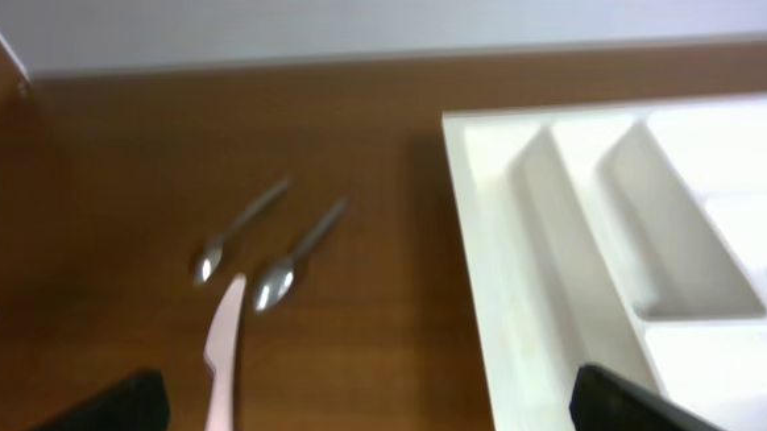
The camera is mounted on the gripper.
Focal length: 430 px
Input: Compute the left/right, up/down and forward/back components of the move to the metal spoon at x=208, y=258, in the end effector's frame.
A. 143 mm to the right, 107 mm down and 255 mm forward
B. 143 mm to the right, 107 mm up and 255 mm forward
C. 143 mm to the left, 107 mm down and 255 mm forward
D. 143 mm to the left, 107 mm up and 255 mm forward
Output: C
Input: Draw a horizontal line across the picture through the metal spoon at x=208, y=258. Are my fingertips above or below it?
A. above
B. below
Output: B
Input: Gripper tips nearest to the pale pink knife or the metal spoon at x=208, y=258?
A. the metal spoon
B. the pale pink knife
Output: B
